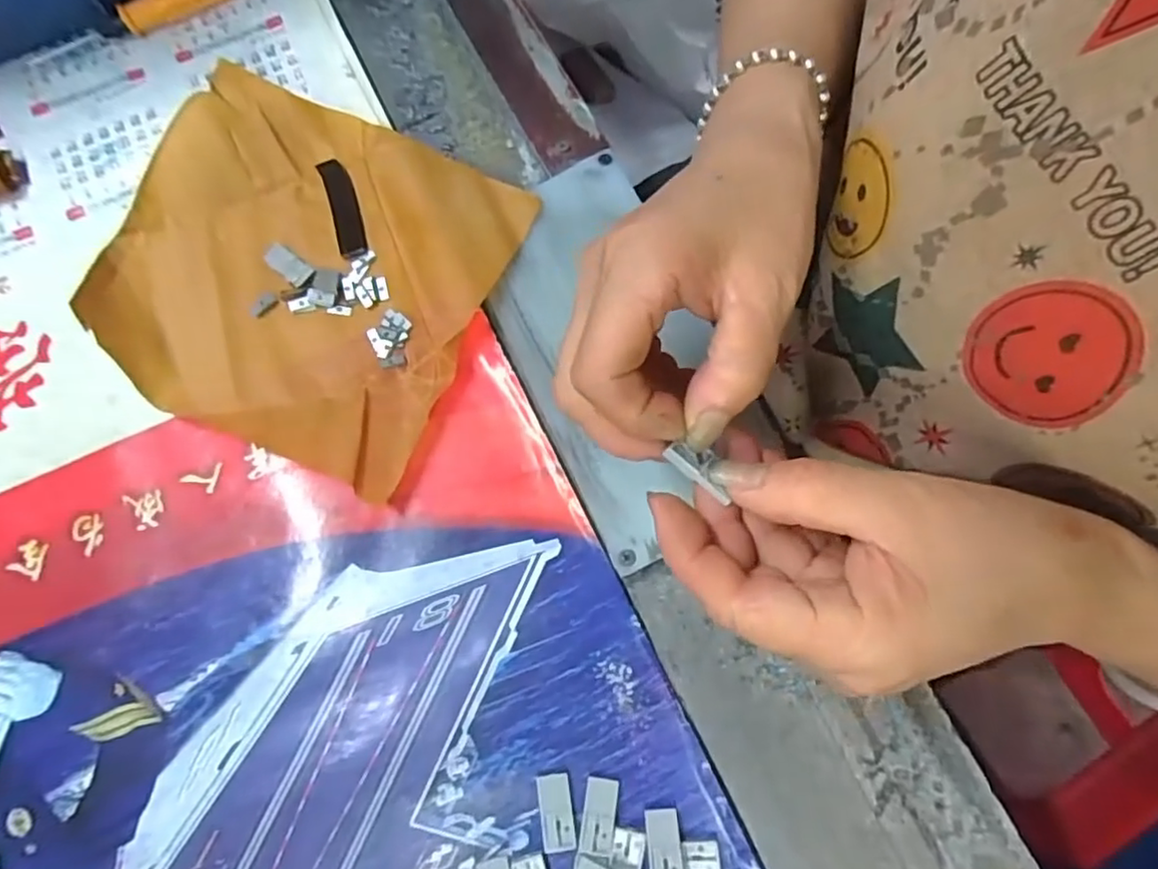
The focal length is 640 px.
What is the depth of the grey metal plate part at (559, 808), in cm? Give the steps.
Edges: (552, 773), (561, 852)
True span: about 3.3 cm
Span in pixels = sqrt((561 - 552)^2 + (852 - 773)^2) = 80 px
Distance = focal length * true span / span in pixels = 640 * 3.3 / 80 = 26.4 cm
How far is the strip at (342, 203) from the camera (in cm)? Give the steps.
Edges: (330, 159), (357, 258)
True span: about 5.4 cm
Span in pixels = sqrt((357 - 330)^2 + (258 - 159)^2) = 103 px
Distance = focal length * true span / span in pixels = 640 * 5.4 / 103 = 33.6 cm
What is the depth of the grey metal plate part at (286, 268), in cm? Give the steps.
Edges: (267, 248), (308, 280)
True span: about 2.6 cm
Span in pixels = sqrt((308 - 267)^2 + (280 - 248)^2) = 52 px
Distance = focal length * true span / span in pixels = 640 * 2.6 / 52 = 32.0 cm
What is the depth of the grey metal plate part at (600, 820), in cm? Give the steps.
Edges: (603, 777), (594, 854)
True span: about 3.2 cm
Span in pixels = sqrt((603 - 594)^2 + (854 - 777)^2) = 78 px
Distance = focal length * true span / span in pixels = 640 * 3.2 / 78 = 26.3 cm
